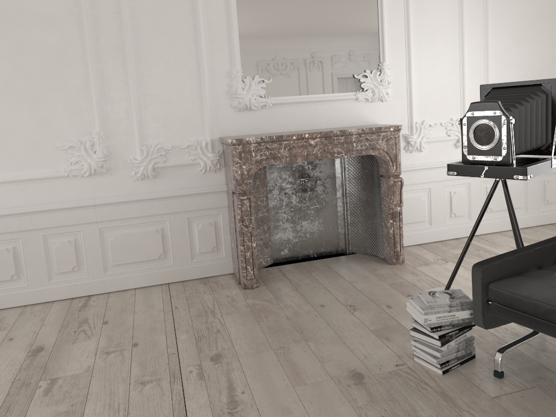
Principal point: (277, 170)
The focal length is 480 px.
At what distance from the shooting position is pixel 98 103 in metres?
3.89

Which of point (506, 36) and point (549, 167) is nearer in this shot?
point (549, 167)

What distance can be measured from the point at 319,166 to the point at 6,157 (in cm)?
267

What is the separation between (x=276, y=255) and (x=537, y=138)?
2.47m

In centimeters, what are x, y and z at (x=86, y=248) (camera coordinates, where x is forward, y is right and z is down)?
(400, -160, 66)

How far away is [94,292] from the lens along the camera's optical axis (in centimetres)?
404

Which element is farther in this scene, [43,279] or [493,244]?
[493,244]

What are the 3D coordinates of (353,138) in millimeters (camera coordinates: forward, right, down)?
(4044, 634, -269)

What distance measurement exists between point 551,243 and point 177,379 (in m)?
2.25

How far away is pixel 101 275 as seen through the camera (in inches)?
160

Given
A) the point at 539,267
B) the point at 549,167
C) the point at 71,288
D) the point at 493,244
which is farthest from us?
the point at 493,244

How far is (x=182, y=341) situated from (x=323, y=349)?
3.04ft

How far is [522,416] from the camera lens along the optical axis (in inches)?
85.2

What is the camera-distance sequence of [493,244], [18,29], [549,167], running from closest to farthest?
[549,167], [18,29], [493,244]

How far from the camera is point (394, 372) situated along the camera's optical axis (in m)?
2.59

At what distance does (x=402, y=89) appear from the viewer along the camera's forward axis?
15.2 ft

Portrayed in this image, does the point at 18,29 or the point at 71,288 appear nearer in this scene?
the point at 18,29

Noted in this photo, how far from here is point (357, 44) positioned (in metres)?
4.46

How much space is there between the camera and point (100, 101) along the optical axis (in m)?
3.91

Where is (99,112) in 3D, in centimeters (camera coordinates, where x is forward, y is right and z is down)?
(390, -145, -47)

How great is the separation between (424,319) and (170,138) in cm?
254

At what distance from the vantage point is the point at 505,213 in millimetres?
5088

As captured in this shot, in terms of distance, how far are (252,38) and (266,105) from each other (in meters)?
0.59
